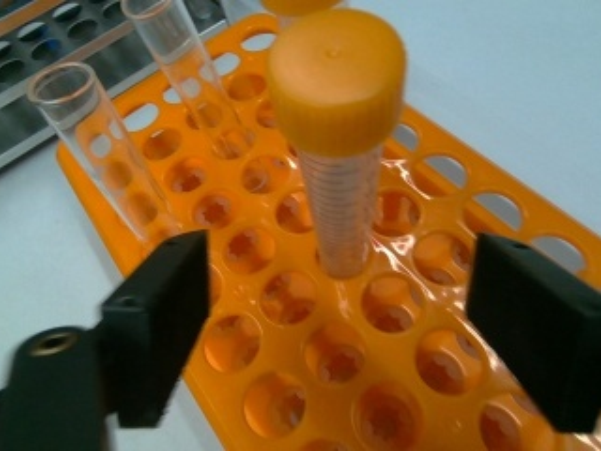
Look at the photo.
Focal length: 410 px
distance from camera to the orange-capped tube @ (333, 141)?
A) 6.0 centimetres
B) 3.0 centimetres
A
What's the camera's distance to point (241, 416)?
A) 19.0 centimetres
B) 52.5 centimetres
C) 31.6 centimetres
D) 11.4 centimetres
D
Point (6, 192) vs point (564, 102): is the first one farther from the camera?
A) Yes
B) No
A
